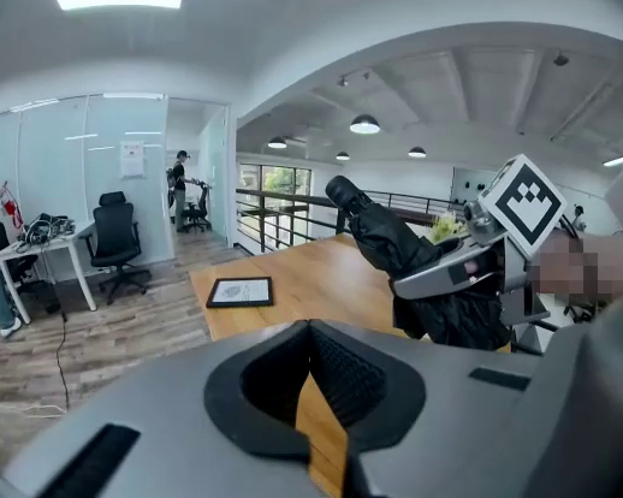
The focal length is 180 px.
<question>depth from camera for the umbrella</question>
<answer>0.19 metres</answer>
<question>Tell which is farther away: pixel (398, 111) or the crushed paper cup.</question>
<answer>Not found</answer>
